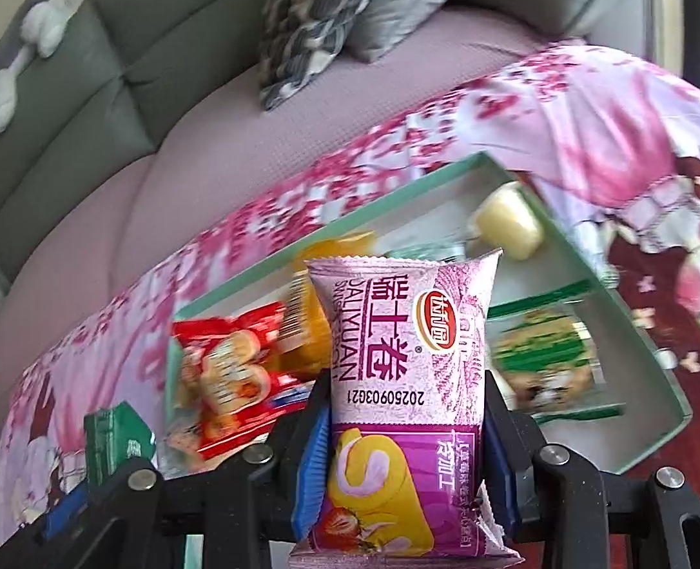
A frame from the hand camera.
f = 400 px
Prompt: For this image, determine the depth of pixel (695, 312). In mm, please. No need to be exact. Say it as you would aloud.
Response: one hundred fifty-nine millimetres

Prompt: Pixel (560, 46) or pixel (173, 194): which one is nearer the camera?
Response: pixel (560, 46)

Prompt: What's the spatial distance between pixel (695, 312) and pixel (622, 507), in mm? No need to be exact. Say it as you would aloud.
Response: one hundred seventy-four millimetres

